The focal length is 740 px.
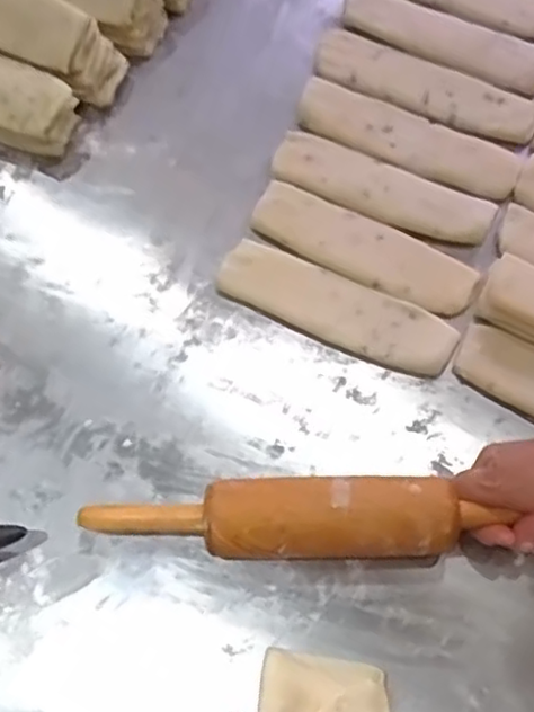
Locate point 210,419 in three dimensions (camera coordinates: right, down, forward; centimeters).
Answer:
(-4.4, 5.0, 56.6)

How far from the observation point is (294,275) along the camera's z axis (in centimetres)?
61.0

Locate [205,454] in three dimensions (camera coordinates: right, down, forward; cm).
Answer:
(-4.6, 7.6, 55.4)

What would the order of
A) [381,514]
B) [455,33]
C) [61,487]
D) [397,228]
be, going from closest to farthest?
[381,514] < [61,487] < [397,228] < [455,33]

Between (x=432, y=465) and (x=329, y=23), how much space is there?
1.414 feet

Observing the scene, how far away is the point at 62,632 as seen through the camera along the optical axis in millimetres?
502

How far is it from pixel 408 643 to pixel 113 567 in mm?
216

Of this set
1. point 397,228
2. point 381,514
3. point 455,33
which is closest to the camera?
point 381,514

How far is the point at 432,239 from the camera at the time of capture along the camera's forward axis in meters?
0.627

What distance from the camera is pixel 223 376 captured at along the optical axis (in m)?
0.581

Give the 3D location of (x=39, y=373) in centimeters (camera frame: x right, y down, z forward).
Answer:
(-17.7, 1.5, 58.5)

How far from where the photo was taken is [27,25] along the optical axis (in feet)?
2.159

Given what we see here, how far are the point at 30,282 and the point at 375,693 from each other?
1.363 feet

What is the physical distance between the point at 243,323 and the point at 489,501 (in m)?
0.237

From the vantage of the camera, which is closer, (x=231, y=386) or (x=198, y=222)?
(x=231, y=386)

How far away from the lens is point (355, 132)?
66.5 cm

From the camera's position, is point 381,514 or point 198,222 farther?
point 198,222

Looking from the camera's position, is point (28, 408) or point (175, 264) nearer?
point (28, 408)

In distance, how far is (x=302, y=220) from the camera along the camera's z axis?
62.5cm

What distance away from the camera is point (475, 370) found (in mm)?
573

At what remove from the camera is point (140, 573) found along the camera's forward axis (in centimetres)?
51.5

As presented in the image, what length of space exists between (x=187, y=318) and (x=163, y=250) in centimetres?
6.9

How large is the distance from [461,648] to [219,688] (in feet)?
0.556
